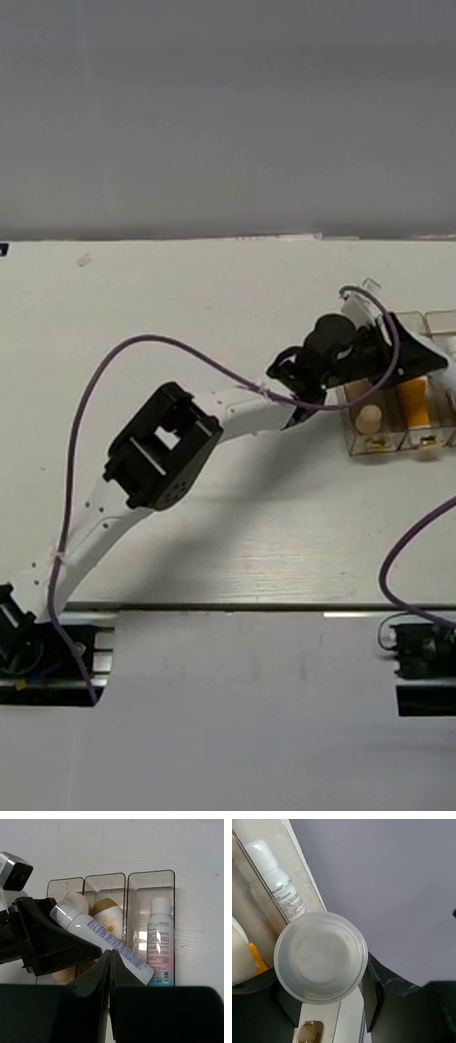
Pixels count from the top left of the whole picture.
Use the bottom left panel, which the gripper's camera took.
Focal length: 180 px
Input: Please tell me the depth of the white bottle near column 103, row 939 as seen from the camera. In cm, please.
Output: 24.4 centimetres
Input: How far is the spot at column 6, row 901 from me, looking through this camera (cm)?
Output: 24.6 centimetres
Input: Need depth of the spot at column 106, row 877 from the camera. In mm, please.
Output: 346 millimetres
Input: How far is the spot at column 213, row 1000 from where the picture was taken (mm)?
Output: 31 millimetres
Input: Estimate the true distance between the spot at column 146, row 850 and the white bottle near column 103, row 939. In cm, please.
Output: 23.9 centimetres
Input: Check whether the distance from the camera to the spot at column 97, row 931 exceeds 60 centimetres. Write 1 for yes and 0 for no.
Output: 0
